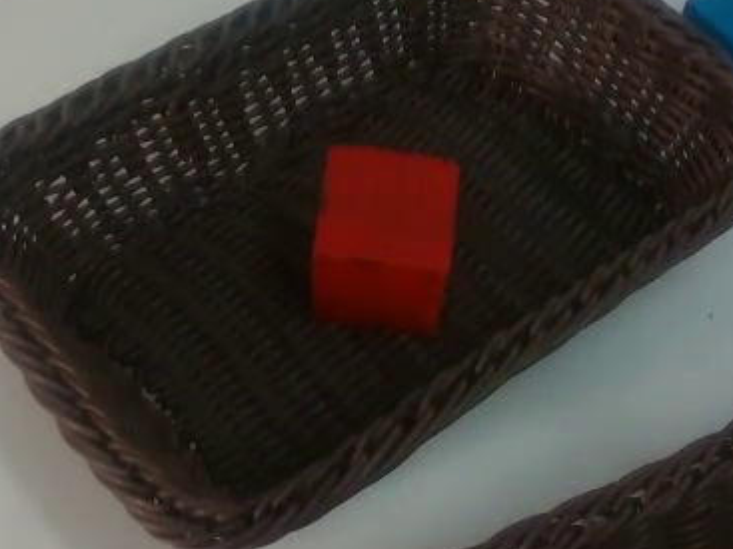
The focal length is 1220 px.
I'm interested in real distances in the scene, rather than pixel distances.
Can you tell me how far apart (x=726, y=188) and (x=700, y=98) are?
0.168 ft

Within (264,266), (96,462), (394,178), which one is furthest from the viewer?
(264,266)

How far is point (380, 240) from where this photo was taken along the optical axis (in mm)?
438

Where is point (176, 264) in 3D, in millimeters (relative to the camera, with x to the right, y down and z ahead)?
(-76, -4, 495)

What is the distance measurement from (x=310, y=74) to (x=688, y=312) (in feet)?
0.61

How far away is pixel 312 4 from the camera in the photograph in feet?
1.66

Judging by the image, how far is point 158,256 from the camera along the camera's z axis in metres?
0.50

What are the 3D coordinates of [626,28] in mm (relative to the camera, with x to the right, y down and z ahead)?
(107, -101, 514)

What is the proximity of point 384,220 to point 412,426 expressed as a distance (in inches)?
3.32

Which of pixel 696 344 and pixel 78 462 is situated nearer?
pixel 78 462

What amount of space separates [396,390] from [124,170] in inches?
5.40

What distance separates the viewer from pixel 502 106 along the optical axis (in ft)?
1.80

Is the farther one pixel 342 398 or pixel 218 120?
pixel 218 120

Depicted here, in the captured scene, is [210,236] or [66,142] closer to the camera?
[66,142]

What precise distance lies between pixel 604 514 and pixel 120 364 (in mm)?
191

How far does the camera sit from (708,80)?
0.49 meters

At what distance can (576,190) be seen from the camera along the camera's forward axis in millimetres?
523

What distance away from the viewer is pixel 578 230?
511 millimetres

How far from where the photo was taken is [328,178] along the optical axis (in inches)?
17.78

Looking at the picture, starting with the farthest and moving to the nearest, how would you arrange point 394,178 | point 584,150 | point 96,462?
point 584,150 > point 394,178 > point 96,462

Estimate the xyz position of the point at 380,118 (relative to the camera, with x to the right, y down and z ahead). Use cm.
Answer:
(0.6, -6.8, 54.3)

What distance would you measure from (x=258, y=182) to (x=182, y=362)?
9.3 cm

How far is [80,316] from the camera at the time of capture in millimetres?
478
